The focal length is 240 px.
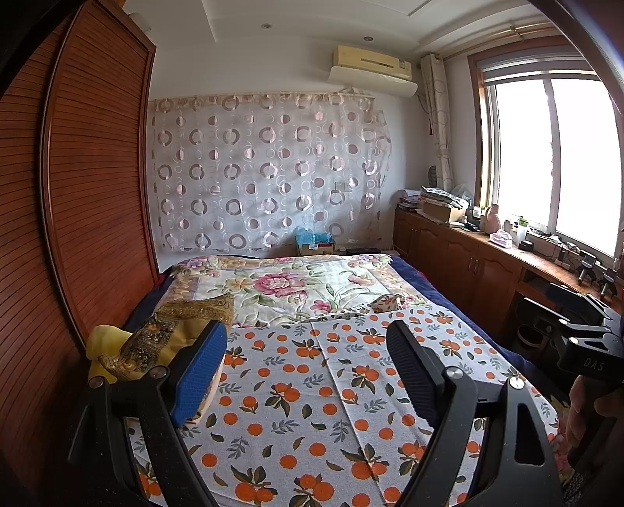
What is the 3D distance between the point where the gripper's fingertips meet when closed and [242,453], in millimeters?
227

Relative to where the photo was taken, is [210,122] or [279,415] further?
[210,122]

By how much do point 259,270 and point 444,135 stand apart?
202.2cm

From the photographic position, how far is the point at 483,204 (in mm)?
1611

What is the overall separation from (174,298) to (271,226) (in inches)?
50.56

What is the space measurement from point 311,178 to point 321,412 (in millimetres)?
1982

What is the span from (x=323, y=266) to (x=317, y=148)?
1135mm

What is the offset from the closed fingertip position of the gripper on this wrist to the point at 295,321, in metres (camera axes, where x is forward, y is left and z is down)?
(0.788, 0.039, 0.193)

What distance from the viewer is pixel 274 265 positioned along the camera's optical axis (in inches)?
56.34

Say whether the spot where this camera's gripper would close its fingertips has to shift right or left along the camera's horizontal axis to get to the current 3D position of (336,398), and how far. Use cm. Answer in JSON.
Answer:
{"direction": "right", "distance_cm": 4.5}

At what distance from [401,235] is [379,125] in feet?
3.572

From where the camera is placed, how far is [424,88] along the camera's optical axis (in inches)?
67.97

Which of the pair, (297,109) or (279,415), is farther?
(297,109)

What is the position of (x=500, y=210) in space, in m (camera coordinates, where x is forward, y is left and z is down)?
(1.329, -1.449, -0.386)

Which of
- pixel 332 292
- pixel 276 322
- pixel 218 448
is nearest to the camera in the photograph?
pixel 218 448

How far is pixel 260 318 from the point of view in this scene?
3.073 ft

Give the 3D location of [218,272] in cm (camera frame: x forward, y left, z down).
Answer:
(129.9, 48.9, 5.2)

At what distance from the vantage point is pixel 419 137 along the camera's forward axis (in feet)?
6.683

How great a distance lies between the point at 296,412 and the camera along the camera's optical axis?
0.934 feet

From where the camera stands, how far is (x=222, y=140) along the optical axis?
1758 mm

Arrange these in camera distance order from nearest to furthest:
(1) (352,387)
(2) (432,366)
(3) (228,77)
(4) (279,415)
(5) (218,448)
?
1. (2) (432,366)
2. (5) (218,448)
3. (4) (279,415)
4. (1) (352,387)
5. (3) (228,77)

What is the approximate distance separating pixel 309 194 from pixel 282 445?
6.634 ft

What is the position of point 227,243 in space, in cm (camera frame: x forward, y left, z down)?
(208.4, 69.8, -17.5)

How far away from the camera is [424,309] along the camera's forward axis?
533 mm

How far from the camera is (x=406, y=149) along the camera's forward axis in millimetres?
2070

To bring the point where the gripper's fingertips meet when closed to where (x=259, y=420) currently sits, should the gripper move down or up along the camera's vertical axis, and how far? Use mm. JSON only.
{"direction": "down", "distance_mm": 176}

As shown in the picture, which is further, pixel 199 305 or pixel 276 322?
pixel 276 322
